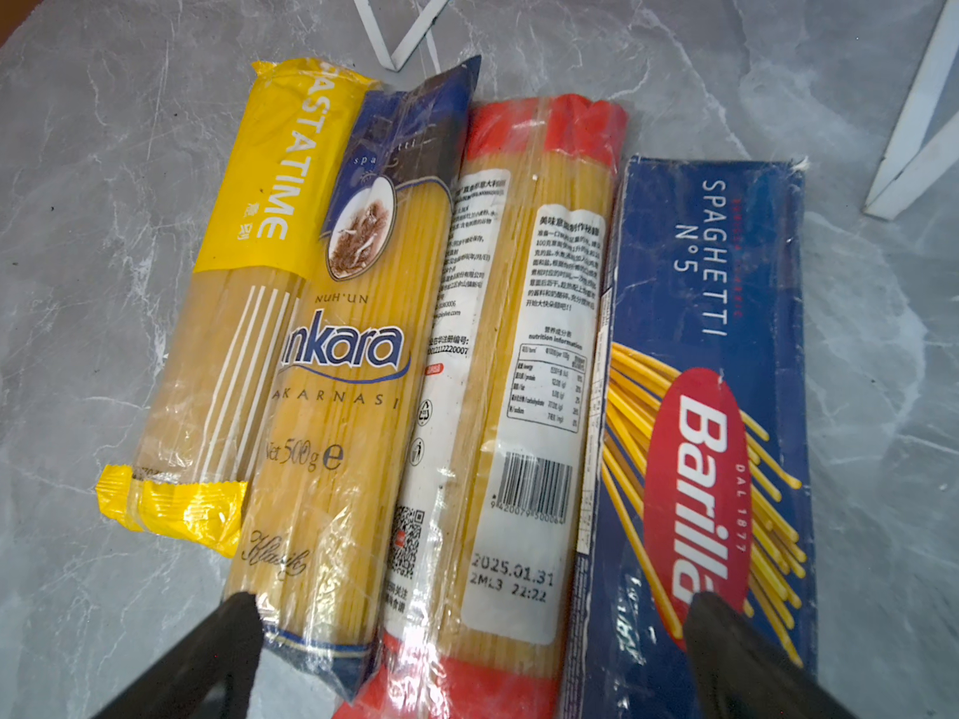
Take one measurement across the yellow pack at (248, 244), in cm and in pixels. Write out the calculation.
Actual span ≈ 26.1 cm
Endpoints: (160, 534), (306, 58)
Span in pixels = √((306 − 160)² + (534 − 58)²) = 498 px
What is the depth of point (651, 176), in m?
0.18
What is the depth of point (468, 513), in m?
0.16
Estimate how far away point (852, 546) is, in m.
0.16
